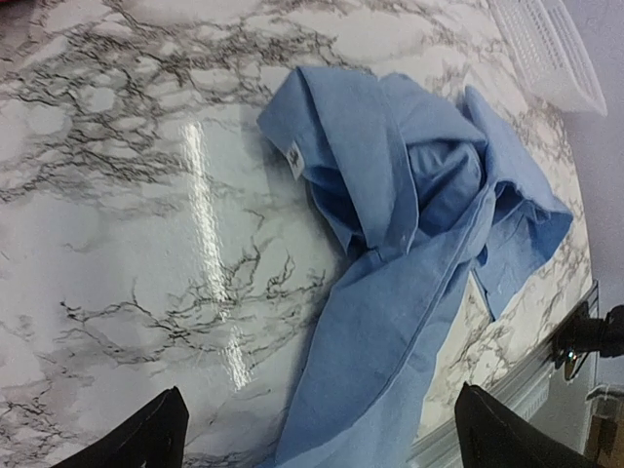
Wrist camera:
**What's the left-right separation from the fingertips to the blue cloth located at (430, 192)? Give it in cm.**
Just about 8.8 cm to the right.

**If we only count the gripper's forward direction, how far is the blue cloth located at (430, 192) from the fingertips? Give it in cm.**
Around 18.0 cm to go.

